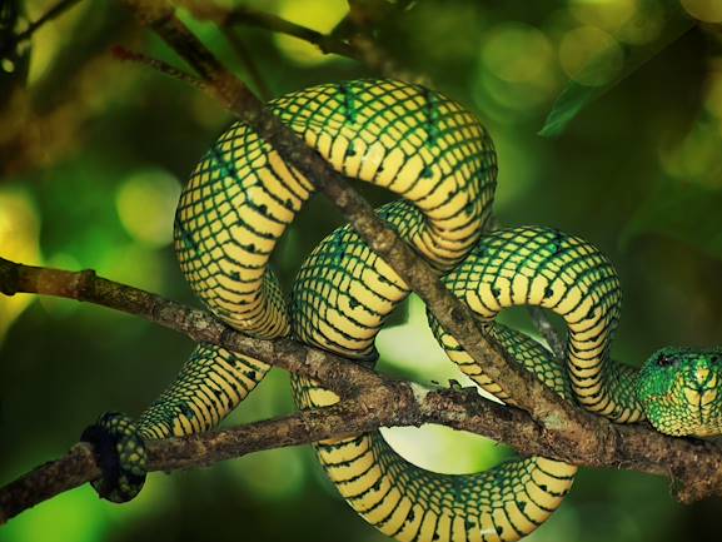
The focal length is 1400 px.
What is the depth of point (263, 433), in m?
0.383
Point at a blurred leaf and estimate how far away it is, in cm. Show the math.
Pixel: (630, 66)
Opposite edges: (539, 130), (688, 16)
Span in the image = √((688 - 539)² + (130 - 16)²) = 188 px
Physical span ≈ 5.5 cm
Distance from the camera = focal length × physical span / span in the image = 1400 × 5.5 / 188 = 41.0 cm
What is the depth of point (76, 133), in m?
0.492
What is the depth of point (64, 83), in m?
0.472
